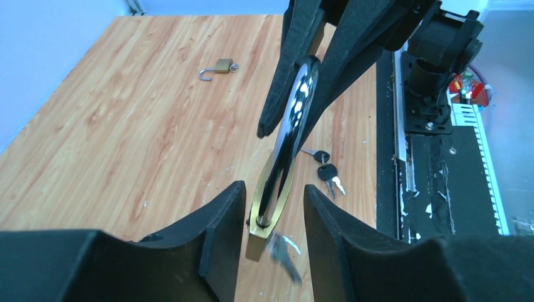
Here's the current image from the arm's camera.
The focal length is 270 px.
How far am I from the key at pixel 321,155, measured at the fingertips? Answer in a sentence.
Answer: From the end effector fingertips to the key at pixel 321,155 it is 296 mm.
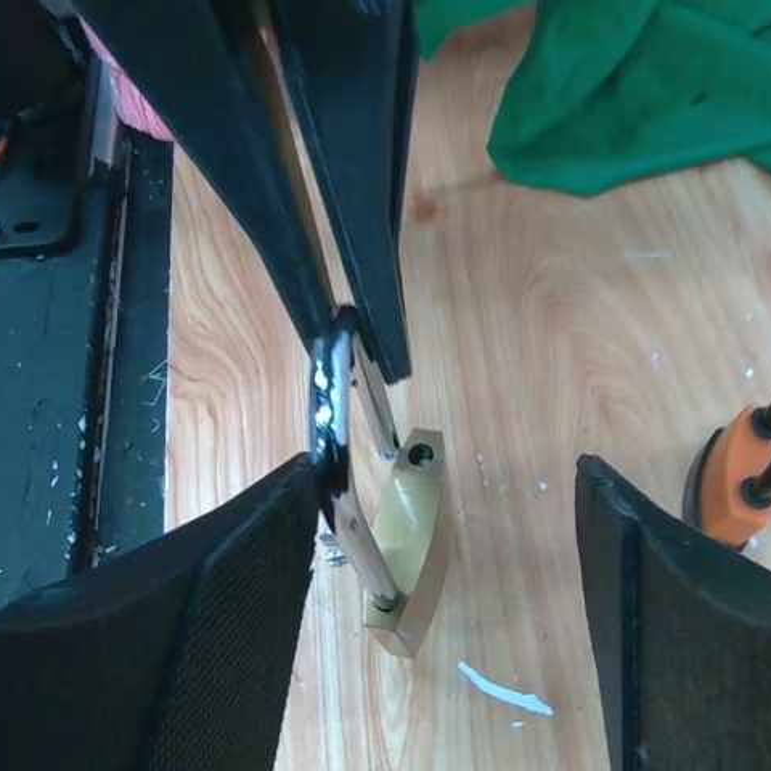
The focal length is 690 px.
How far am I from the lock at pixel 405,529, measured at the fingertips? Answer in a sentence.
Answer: From the end effector fingertips to the lock at pixel 405,529 it is 36 mm.
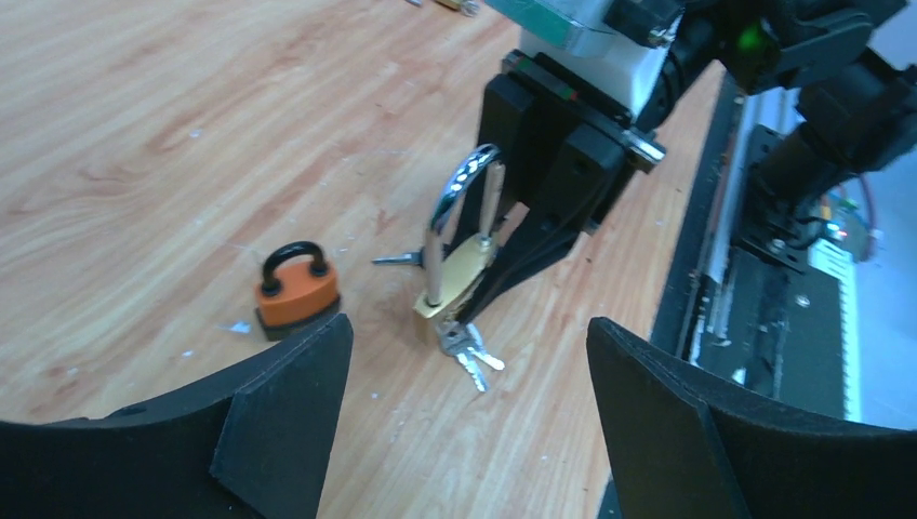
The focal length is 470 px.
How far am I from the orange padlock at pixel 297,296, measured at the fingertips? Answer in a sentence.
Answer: From the end effector fingertips to the orange padlock at pixel 297,296 it is 125 mm.
